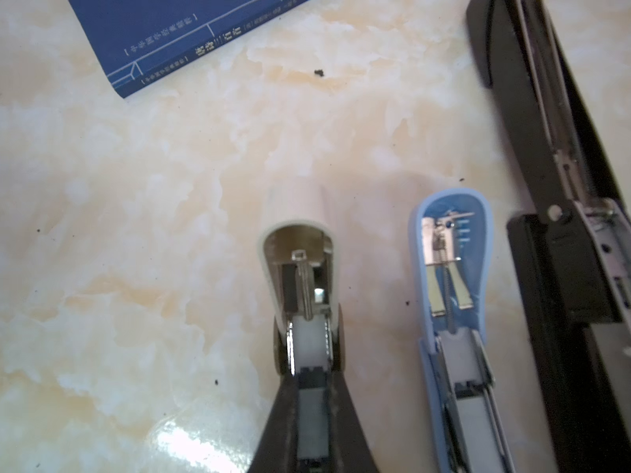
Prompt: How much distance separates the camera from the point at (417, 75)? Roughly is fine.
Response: Its depth is about 162 mm.

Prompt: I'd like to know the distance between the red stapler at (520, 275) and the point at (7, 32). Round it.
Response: I can't find the red stapler in this picture.

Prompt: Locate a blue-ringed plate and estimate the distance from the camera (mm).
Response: I don't see any blue-ringed plate in this image.

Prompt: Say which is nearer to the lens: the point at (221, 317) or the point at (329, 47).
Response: The point at (221, 317) is in front.

